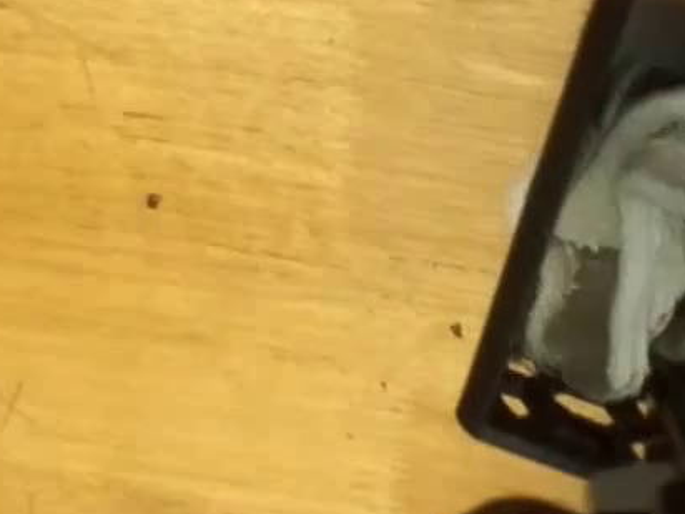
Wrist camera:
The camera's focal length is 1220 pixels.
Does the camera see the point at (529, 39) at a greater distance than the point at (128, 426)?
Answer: No.
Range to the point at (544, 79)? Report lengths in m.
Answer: 0.313
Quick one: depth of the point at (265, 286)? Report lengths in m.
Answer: 0.352
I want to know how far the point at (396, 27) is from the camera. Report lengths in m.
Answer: 0.319
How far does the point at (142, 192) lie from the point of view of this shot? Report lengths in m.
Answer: 0.354
